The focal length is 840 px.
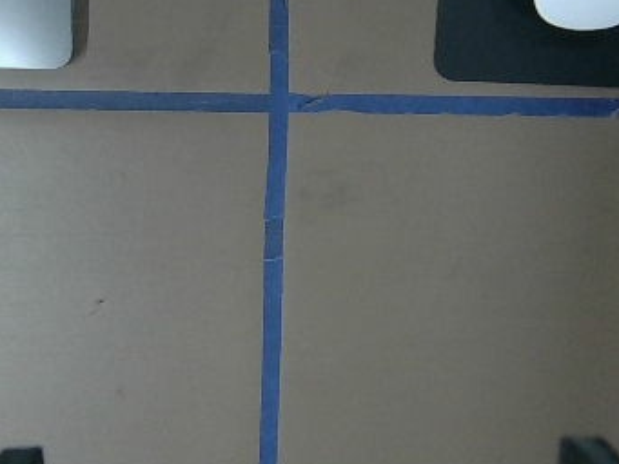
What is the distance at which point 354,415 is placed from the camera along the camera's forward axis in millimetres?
481

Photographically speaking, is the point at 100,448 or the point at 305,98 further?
the point at 100,448

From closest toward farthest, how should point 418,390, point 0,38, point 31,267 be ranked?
point 0,38
point 31,267
point 418,390

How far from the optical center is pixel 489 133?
448mm

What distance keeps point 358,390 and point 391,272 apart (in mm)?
69

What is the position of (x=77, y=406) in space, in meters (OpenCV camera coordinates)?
(-0.129, 0.097, 0.469)

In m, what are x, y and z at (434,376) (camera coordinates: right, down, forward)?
(0.068, 0.078, 0.479)

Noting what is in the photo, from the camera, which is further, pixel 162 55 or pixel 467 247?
pixel 467 247

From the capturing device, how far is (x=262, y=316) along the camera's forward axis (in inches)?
18.24

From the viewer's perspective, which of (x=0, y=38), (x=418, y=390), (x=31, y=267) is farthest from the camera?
(x=418, y=390)

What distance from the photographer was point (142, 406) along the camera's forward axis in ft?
1.547

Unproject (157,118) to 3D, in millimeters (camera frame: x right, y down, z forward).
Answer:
(-79, -59, 433)

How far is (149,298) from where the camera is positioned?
45.7 cm

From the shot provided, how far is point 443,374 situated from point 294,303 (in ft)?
0.298

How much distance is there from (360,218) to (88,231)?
14.6cm

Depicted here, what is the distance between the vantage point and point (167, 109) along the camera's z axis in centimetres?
43.3

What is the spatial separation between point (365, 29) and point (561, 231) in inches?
5.91

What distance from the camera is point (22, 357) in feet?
1.510

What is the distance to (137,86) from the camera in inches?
16.86

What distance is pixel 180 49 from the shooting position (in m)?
0.425

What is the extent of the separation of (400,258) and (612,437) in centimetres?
15.8

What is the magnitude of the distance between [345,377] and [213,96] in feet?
0.559

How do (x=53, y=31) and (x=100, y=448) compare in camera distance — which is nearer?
(x=53, y=31)
